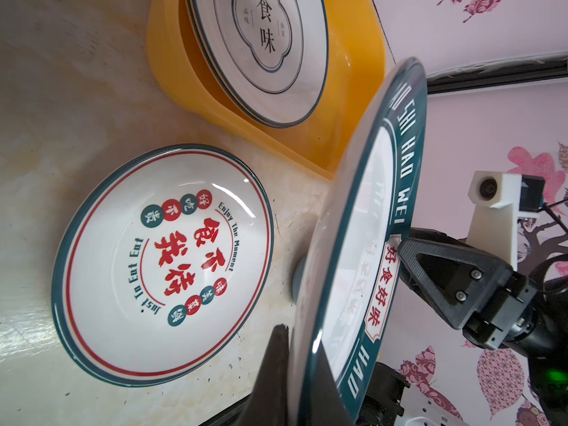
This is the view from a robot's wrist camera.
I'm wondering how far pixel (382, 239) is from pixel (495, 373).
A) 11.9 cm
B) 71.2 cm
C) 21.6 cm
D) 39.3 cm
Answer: B) 71.2 cm
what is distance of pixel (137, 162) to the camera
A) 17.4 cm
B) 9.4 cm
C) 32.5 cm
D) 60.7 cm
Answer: A) 17.4 cm
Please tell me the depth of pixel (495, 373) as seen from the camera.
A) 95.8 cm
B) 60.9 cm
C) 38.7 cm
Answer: B) 60.9 cm
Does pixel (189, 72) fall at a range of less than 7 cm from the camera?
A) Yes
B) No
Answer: B) No
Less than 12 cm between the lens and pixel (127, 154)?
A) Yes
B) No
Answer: B) No
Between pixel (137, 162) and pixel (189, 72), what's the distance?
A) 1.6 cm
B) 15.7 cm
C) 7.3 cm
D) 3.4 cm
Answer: C) 7.3 cm
